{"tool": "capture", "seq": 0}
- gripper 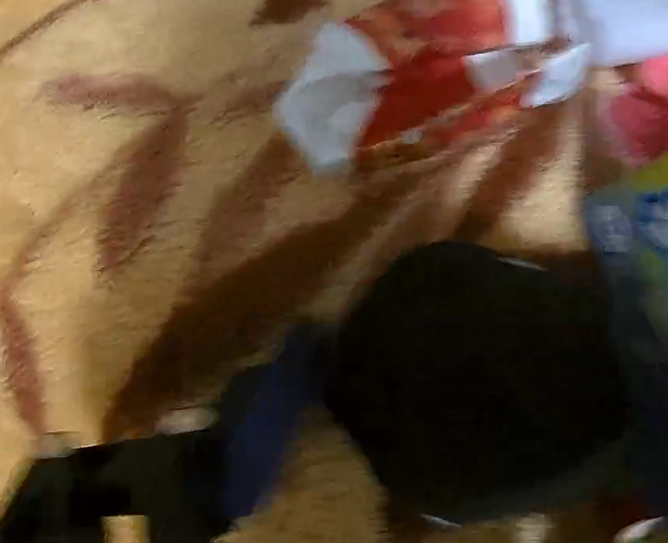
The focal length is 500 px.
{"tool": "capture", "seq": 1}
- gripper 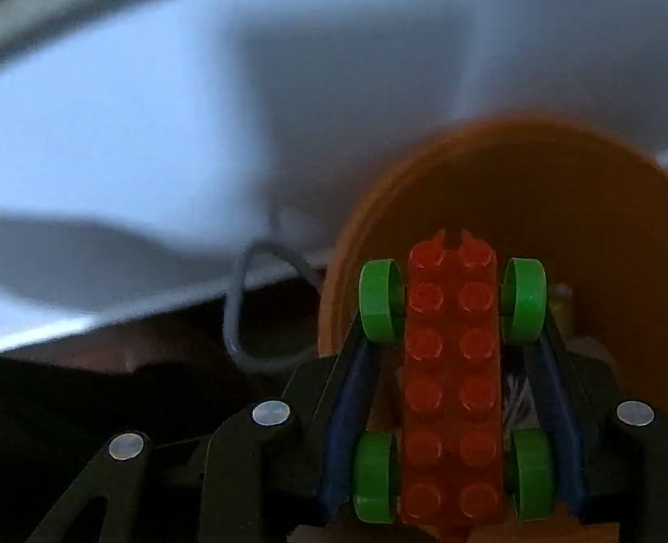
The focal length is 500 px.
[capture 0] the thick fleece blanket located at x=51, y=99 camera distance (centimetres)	13
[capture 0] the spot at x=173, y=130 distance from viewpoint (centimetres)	13
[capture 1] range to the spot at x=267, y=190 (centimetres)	29
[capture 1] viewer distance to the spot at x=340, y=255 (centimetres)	24
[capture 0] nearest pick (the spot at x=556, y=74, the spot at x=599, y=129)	spot at x=556, y=74
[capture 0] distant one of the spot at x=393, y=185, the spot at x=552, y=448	spot at x=393, y=185
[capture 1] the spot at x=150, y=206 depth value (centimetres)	27
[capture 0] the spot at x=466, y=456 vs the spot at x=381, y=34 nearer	spot at x=466, y=456
